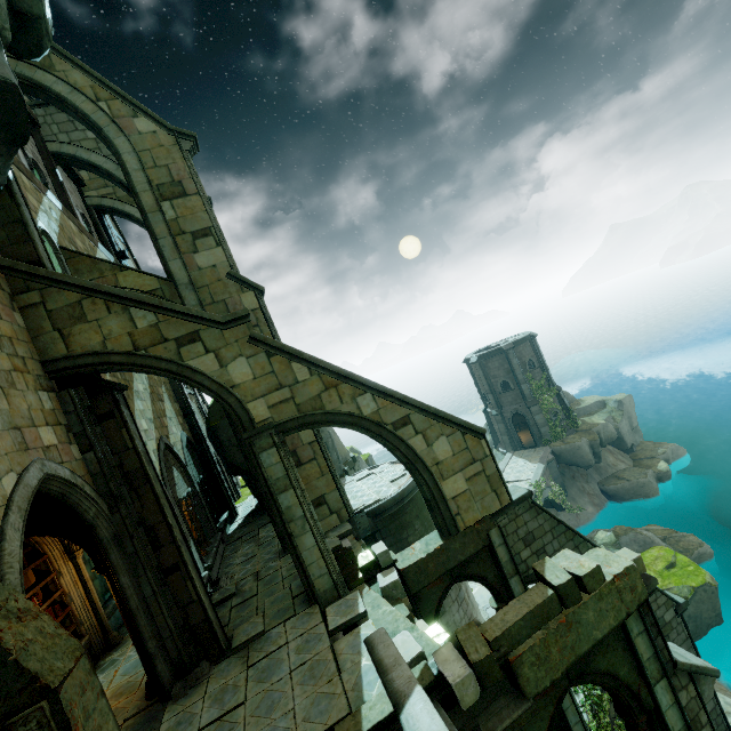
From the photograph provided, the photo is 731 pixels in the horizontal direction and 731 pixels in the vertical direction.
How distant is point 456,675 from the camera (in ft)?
18.2

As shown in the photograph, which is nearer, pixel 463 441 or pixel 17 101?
pixel 17 101

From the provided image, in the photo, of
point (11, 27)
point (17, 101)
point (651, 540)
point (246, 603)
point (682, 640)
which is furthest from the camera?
point (651, 540)

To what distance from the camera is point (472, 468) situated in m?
10.7

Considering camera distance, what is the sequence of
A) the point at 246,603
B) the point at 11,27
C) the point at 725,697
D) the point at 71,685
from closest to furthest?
the point at 71,685
the point at 11,27
the point at 246,603
the point at 725,697

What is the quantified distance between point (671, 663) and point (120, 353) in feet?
42.8

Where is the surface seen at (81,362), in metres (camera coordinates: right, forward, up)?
(-6.43, 8.28, 0.06)

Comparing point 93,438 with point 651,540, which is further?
point 651,540

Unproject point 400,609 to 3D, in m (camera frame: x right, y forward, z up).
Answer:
(0.82, 8.61, -5.74)

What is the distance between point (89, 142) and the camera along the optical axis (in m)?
16.6

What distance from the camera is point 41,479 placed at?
6.34 meters

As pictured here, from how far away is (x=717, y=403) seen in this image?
2158 inches

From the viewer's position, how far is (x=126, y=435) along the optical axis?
8.58 metres

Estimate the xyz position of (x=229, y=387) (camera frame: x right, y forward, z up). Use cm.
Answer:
(-337, 903, -55)

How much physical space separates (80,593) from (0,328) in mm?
8904

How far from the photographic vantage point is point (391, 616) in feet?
26.5

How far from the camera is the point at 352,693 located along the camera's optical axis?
245 inches

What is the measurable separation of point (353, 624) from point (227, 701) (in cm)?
274

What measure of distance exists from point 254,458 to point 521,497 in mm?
7828

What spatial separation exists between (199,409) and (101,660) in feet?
51.7

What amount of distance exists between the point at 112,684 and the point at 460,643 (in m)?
9.56

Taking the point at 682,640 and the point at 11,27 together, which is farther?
the point at 682,640

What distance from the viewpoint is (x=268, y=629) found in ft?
28.9
